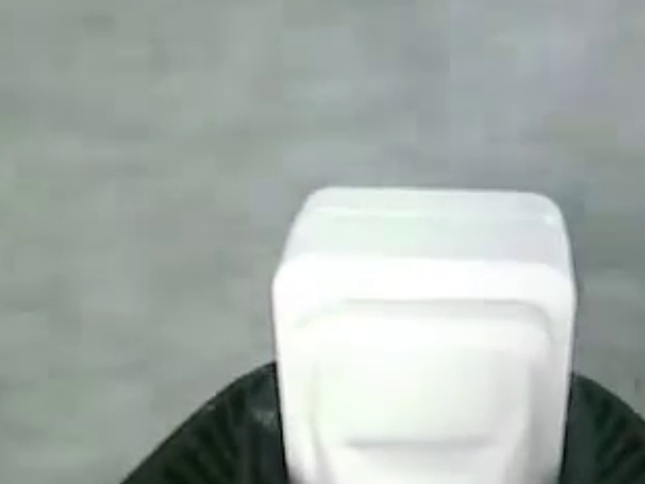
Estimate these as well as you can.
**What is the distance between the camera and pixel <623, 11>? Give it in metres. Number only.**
0.180

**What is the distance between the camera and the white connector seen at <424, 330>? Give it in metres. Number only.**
0.112

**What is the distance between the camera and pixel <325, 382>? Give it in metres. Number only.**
0.114

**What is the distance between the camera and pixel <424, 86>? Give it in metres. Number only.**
0.180

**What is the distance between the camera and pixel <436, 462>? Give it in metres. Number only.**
0.110

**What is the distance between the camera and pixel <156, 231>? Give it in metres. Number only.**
0.182

